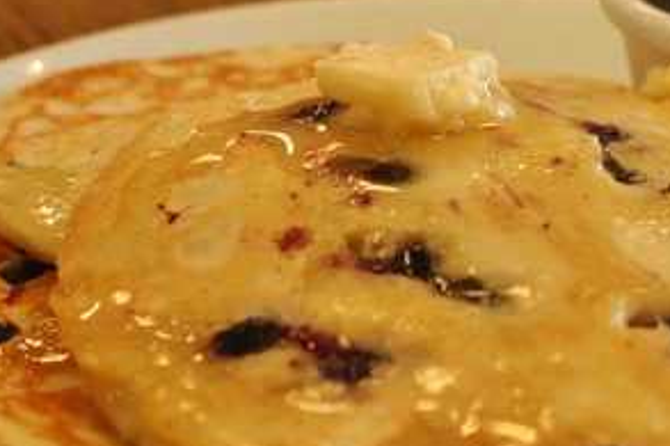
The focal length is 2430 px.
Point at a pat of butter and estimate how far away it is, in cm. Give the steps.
Location: (417, 85)
Edge pixels: (316, 74), (508, 97)
Apparent span = √((508 - 316)² + (97 - 74)²) = 193 px
Physical span ≈ 3.4 cm
Depth = focal length · physical span / apparent span = 2430 · 3.4 / 193 = 42.8 cm
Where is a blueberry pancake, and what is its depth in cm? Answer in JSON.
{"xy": [104, 122], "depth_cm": 48.3}
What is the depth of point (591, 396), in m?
0.382
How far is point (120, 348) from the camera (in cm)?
39.5
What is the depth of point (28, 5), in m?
0.627
